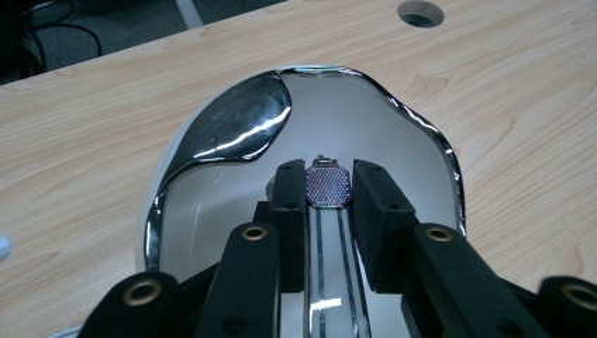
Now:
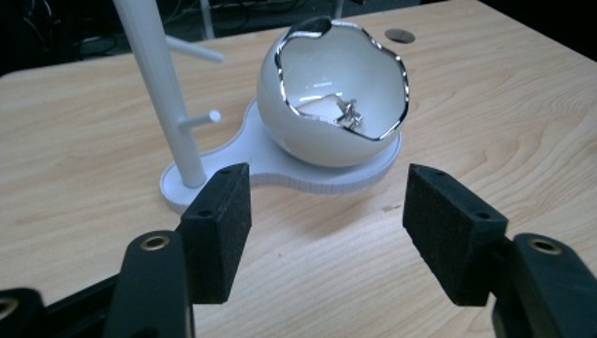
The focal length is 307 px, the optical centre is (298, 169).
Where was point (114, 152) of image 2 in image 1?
out of view
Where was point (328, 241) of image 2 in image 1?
out of view
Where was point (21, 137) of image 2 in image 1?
out of view
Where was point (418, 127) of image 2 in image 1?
hidden
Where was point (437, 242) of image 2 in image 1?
on the gripper
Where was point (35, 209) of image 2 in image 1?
out of view
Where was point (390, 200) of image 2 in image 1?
out of view
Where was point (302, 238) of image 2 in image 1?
out of view
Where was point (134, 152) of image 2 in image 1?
out of view
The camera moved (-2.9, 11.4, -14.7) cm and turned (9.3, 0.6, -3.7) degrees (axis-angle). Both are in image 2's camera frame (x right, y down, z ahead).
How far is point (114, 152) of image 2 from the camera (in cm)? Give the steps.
Match in image 1: out of view, so can't triangulate
Depth by eye ≈ 30.3 cm
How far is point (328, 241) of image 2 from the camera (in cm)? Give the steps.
Match in image 1: out of view, so can't triangulate
Depth by eye ≈ 25.6 cm
